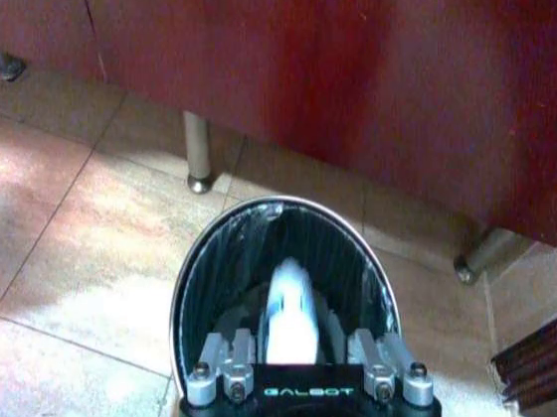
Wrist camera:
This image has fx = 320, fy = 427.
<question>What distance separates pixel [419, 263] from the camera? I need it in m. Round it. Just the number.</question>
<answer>0.68</answer>
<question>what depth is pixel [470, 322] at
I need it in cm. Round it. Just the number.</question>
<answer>64</answer>
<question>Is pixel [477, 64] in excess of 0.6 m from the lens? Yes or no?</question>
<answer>no</answer>
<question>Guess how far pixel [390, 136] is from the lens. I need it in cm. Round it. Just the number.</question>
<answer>46</answer>
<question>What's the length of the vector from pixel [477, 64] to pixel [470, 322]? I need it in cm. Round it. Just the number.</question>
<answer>44</answer>
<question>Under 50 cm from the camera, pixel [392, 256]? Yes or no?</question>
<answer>no</answer>
